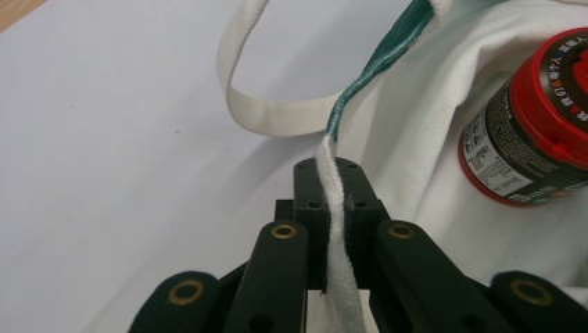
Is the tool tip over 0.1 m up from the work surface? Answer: no
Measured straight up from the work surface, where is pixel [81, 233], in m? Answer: Its height is 0.000 m.
